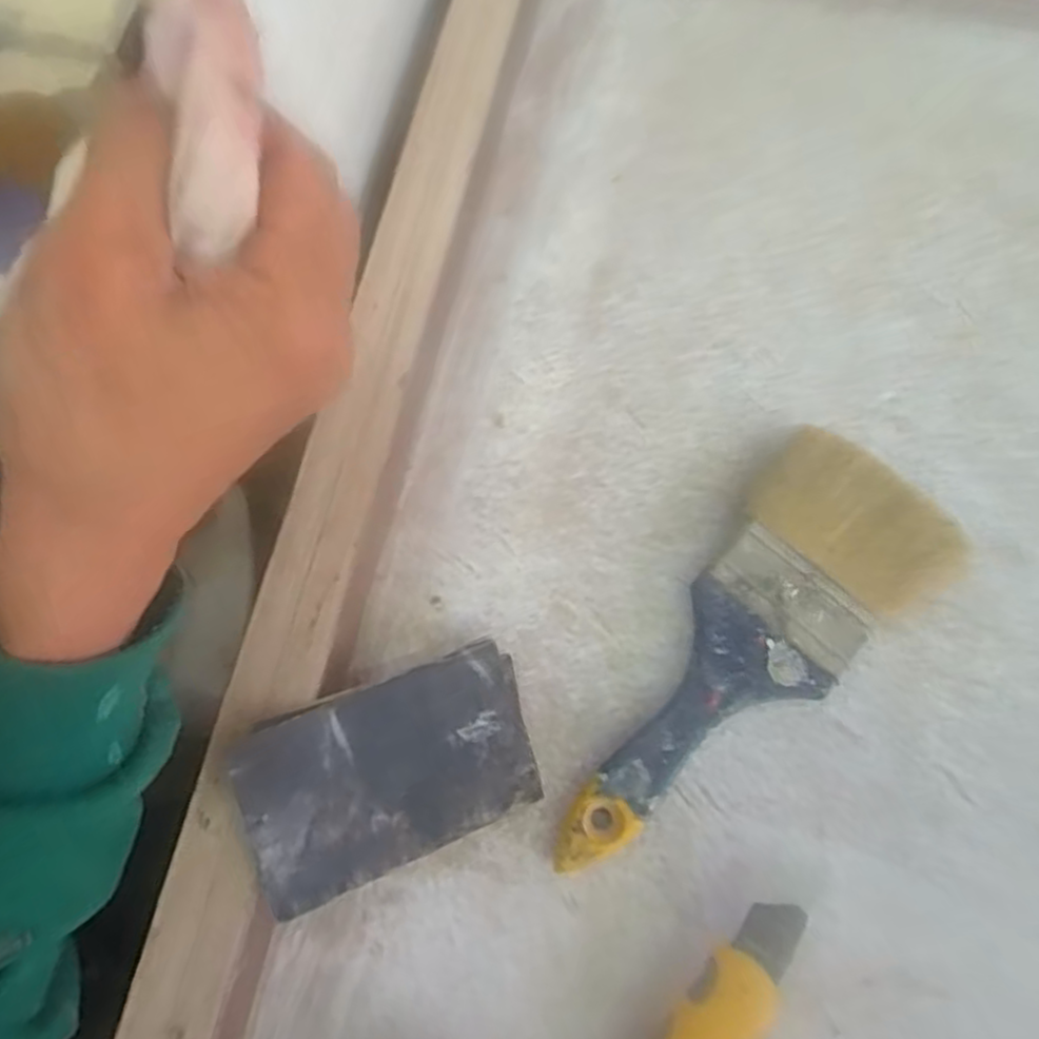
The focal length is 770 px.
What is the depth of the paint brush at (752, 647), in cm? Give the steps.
Edge pixels: (553, 863), (923, 493)
Actual size parallel to the image plane ≈ 22.6 cm
Size in the image = sqrt((923 - 553)^2 + (863 - 493)^2) = 523 px
Distance from the camera = focal length * actual size / size in the image = 770 * 22.6 / 523 = 33.3 cm
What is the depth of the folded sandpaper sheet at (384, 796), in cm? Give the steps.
Edge pixels: (244, 832), (525, 726)
Actual size parallel to the image plane ≈ 11.9 cm
Size in the image = sqrt((525 - 244)^2 + (832 - 726)^2) = 300 px
Distance from the camera = focal length * actual size / size in the image = 770 * 11.9 / 300 = 30.5 cm
